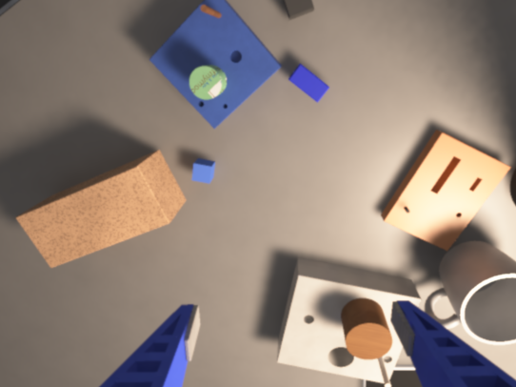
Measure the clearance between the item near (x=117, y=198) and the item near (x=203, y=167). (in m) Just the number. 0.026
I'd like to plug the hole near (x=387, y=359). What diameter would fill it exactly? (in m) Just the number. 0.011
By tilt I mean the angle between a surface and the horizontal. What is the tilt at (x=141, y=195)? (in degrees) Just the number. 0
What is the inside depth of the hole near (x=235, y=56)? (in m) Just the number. 0.007
